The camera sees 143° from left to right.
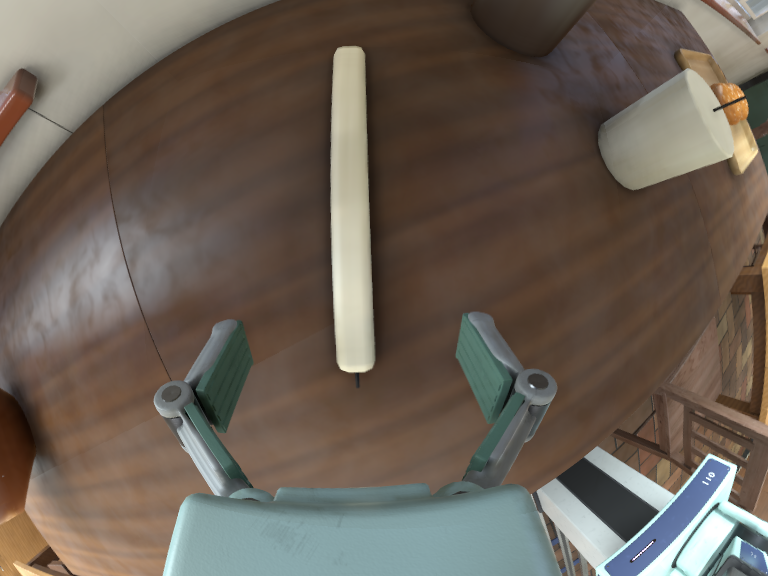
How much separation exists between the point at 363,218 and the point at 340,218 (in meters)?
0.01

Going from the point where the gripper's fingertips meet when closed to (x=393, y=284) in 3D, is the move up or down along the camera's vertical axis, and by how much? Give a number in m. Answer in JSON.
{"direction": "up", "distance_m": 0.025}

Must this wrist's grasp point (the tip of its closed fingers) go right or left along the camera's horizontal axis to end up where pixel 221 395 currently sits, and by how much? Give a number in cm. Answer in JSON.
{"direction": "left", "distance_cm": 4.5}

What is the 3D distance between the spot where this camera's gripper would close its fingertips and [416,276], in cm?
5.9

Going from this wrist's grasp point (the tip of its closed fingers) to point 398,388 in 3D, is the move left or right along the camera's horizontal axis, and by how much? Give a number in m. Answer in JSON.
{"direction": "right", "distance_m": 0.022}

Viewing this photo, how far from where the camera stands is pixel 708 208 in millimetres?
200

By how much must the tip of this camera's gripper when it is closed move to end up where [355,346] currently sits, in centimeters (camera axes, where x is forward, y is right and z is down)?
(1.7, 0.0, 0.6)

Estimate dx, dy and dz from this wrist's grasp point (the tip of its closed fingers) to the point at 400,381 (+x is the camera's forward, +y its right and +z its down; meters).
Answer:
(0.038, 0.023, 0.031)

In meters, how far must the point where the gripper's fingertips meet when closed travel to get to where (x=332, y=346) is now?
0.04

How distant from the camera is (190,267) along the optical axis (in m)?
0.16

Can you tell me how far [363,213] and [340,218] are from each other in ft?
0.04

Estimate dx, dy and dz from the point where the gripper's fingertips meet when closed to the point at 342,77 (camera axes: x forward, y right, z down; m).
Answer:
(0.016, -0.011, -0.147)

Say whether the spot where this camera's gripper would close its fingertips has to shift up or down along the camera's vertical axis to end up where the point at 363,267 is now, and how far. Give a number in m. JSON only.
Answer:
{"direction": "up", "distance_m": 0.033}

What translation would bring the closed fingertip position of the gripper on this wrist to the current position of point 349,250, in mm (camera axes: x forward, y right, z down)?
(16, -3, -41)

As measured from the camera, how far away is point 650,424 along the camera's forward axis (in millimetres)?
1168

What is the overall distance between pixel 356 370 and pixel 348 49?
0.627 ft

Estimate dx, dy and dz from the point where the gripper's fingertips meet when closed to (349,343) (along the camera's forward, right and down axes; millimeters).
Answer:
(16, -3, 5)

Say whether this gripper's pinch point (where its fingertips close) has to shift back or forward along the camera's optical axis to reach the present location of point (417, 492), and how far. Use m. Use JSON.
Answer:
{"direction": "back", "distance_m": 0.082}

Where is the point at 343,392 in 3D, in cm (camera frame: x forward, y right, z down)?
(17.0, -2.3, 6.0)

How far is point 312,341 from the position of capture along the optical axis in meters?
0.17
